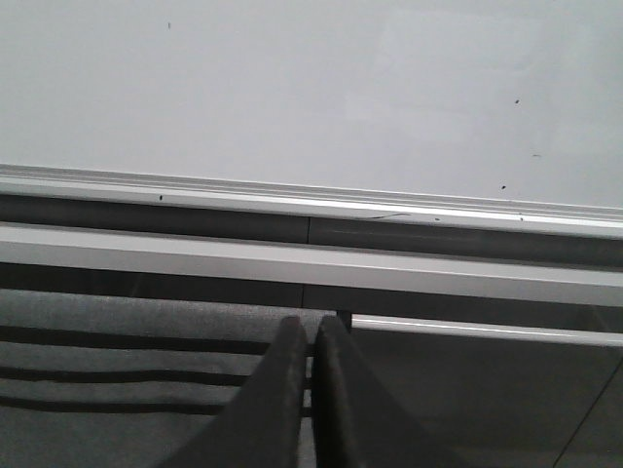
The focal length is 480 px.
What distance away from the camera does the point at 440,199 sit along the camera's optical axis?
11.38 inches

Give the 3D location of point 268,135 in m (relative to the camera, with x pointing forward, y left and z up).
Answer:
(0.274, 0.025, 0.045)

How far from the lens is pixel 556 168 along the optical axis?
0.27 metres

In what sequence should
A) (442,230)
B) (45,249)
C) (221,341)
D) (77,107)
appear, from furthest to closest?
1. (221,341)
2. (45,249)
3. (442,230)
4. (77,107)

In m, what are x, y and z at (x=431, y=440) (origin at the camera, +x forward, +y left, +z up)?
(0.068, -0.017, -0.032)

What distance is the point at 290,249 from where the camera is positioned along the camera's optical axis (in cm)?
32.7

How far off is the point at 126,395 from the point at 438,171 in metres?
0.33

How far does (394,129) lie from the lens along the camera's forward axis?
26.6 centimetres

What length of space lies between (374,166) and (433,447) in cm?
22.3

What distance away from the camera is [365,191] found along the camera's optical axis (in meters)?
0.29

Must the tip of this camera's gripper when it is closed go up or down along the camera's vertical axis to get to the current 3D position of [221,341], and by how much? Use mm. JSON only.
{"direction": "down", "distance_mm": 65}

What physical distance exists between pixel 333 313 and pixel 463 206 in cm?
12.9

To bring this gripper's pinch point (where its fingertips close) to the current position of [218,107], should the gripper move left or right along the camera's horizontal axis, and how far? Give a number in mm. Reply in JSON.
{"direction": "left", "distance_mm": 52}

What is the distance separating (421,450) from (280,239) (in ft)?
0.87

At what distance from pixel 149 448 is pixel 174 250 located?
255 millimetres

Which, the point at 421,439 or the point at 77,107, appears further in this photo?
the point at 77,107

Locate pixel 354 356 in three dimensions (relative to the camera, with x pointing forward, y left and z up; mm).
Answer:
(91, -8, -27)

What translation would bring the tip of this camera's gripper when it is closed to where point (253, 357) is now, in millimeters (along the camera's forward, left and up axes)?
(264, 46, -80)

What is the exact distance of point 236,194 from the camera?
0.30m

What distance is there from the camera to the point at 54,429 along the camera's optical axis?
459mm

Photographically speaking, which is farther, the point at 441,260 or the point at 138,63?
the point at 441,260

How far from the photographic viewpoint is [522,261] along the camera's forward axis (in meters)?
0.32

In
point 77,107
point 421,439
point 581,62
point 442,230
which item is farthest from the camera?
point 442,230

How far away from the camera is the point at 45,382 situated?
41.2cm

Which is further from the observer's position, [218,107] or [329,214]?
[329,214]

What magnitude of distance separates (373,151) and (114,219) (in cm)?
18.1

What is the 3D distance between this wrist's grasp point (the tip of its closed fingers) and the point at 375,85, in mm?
174
